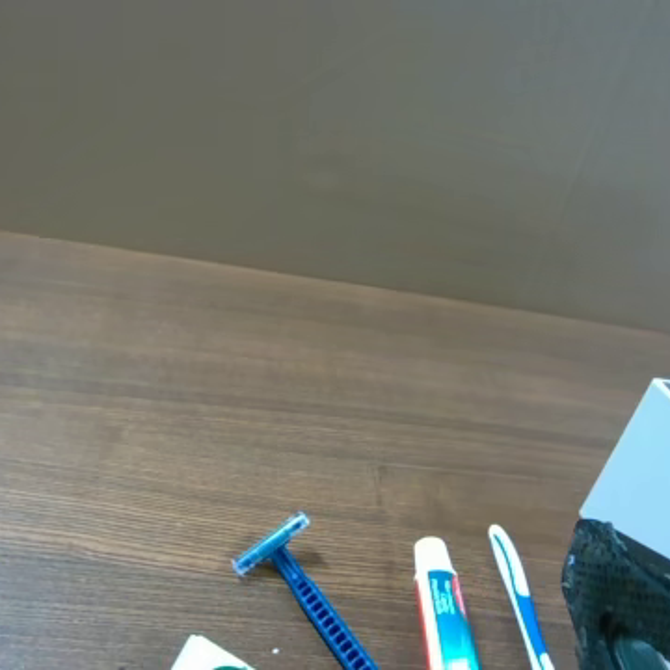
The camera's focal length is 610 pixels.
In the approach direction, what's the distance between the fingertips and the toothbrush at (507, 557)?
A: 4.5 in B: 6.4 in
B
can u tell if the toothbrush at (507, 557) is left or right of gripper
A: left B: right
B
